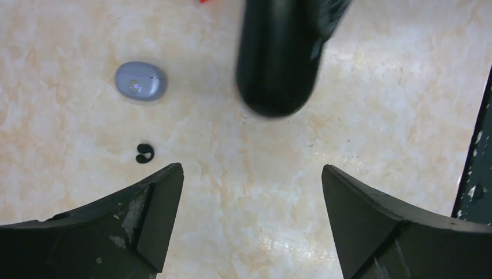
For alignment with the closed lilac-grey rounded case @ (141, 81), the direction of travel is left.
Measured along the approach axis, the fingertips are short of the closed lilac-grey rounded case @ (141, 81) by 6.7 inches.
